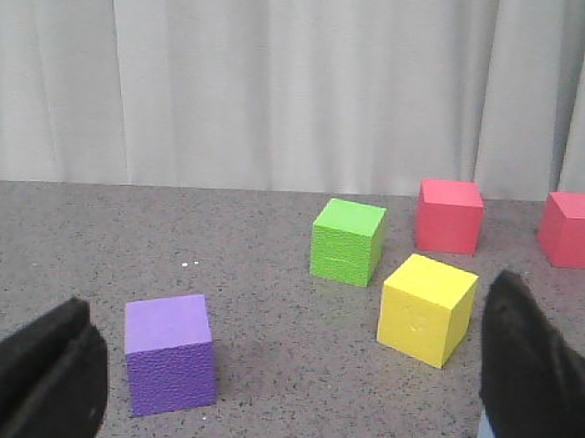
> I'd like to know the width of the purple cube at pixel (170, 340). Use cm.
5.9
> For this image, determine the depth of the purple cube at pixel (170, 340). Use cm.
43.5
